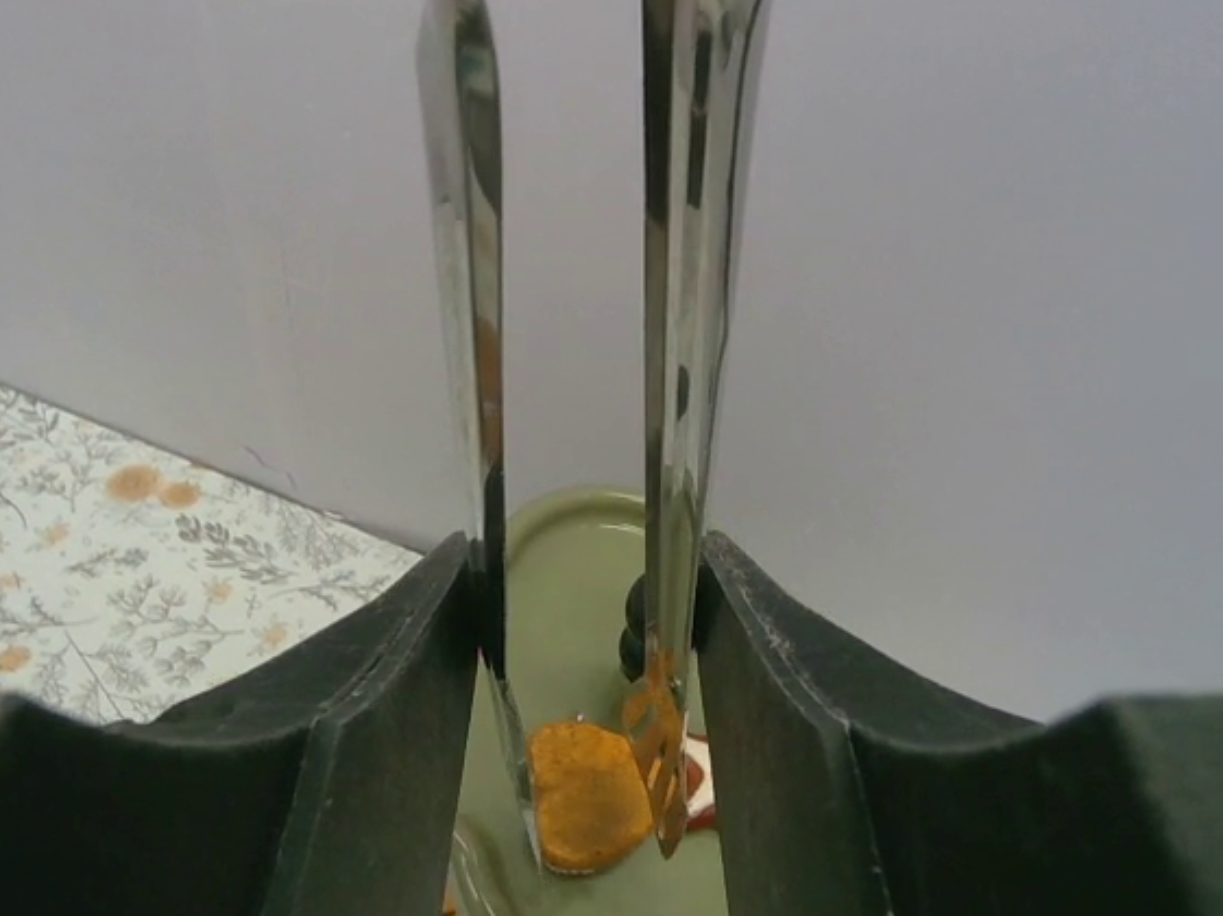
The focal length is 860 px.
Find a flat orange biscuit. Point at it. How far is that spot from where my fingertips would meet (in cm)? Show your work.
Where the fingertips would meet: pixel (588, 549), depth ~ 14.9 cm
Flat orange biscuit: pixel (583, 797), depth ~ 28.3 cm
Forward = object depth - fingertip depth = 28.3 - 14.9 = 13.4 cm
Right of the fingertips ~ -0.3 cm
Down from the fingertips ~ 10.0 cm
Total distance = sqrt(forward**2 + right**2 + down**2) = sqrt(13.4**2 + (-0.3)**2 + 10.0**2) = 16.7 cm
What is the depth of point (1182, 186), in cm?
32.7
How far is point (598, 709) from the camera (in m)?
0.31
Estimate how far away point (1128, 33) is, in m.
0.30
